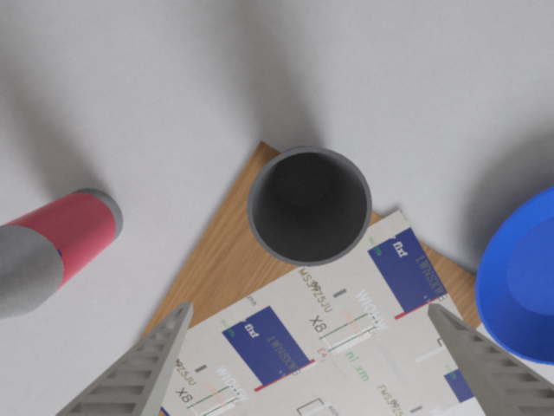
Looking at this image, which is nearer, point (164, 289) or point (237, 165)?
point (237, 165)

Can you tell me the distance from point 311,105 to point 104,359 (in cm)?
30.4

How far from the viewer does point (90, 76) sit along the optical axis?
0.922 ft

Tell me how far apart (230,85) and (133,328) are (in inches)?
9.30

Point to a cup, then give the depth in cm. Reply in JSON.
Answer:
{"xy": [309, 206], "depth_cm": 29.9}

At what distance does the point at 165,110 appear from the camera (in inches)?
11.32

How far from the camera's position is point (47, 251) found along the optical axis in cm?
21.7

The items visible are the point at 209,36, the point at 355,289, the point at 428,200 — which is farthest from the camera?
the point at 355,289

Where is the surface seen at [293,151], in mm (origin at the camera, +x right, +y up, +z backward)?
(9, 32, -207)

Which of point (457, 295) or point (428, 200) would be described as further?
point (457, 295)

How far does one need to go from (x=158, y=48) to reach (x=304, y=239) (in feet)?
0.581

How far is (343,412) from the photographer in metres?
0.368

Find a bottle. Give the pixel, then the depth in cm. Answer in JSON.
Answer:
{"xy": [53, 247], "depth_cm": 22.2}

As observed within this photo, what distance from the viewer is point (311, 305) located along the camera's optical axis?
1.094ft

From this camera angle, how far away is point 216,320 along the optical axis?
13.34 inches

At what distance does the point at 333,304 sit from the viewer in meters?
0.333

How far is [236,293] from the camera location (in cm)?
33.1

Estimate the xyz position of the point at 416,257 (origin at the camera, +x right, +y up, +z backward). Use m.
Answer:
(0.120, -0.043, -0.319)

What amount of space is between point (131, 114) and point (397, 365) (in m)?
0.324
